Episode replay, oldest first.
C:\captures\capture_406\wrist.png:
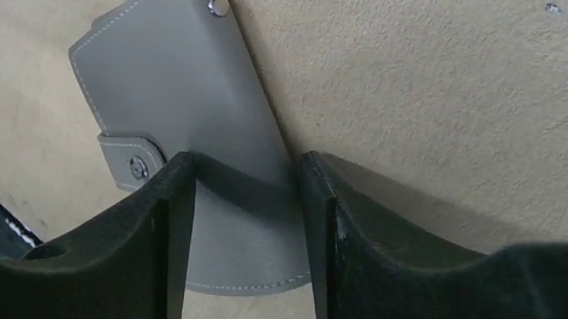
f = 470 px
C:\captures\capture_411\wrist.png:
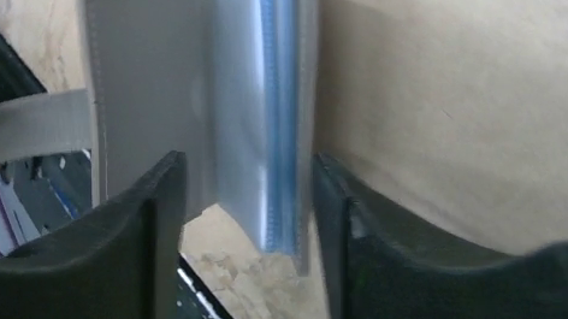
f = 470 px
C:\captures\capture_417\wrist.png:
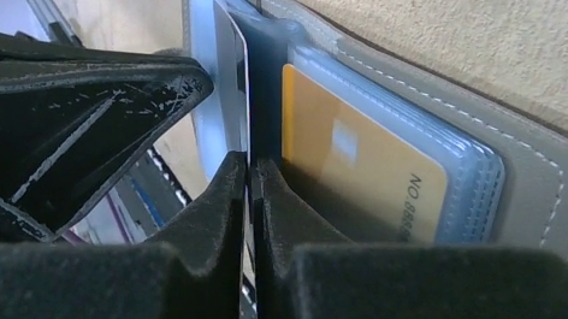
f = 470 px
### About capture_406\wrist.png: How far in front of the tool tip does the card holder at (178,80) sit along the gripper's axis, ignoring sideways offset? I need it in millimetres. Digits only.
20

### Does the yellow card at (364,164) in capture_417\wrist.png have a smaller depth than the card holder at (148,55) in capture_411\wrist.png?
yes

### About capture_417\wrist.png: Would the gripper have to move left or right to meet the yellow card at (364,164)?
right

